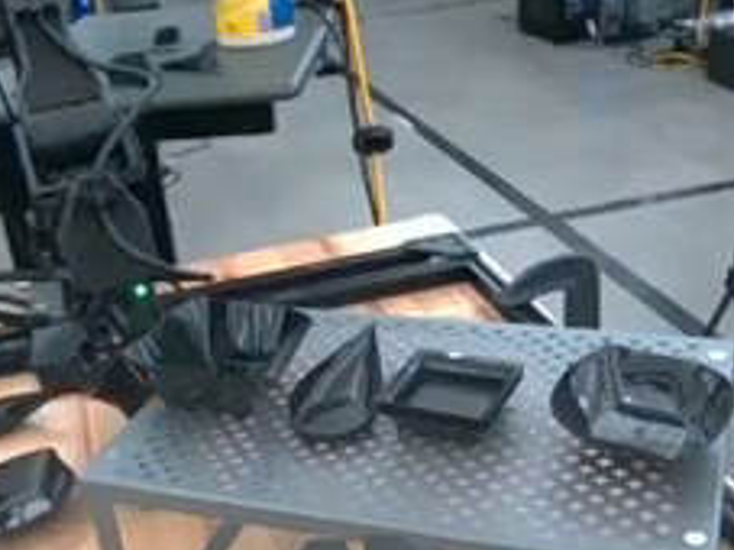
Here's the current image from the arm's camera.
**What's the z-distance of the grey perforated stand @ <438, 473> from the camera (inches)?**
Somewhere near 20.6 inches.

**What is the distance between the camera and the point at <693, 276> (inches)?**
It's roughly 115.0 inches from the lens.

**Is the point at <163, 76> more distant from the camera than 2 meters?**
no

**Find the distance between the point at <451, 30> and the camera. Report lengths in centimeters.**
About 569.6 centimeters from the camera.

